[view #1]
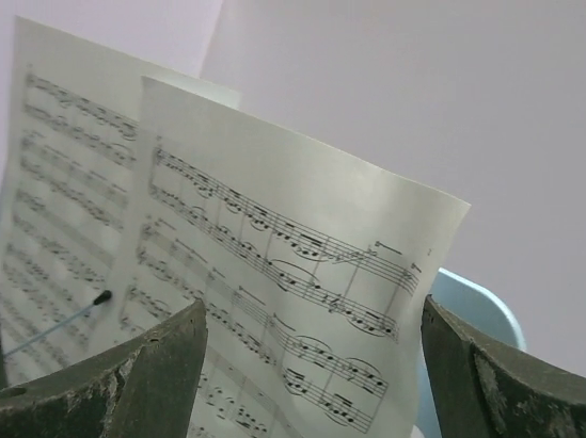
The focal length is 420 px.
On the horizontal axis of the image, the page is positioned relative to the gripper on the left.
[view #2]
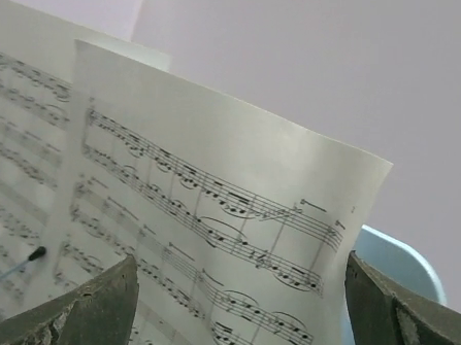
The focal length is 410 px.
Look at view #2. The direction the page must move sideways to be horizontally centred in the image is right.
